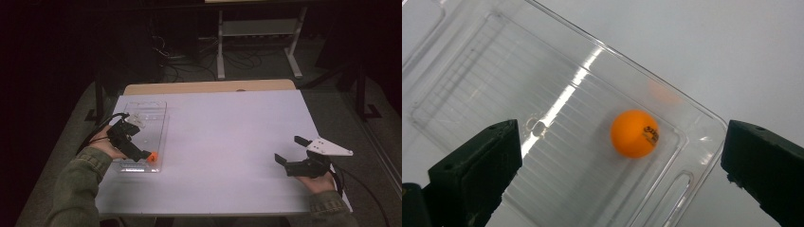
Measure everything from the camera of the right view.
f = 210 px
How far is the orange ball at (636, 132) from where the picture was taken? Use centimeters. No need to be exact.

Around 16 cm

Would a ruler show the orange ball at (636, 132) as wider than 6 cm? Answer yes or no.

No

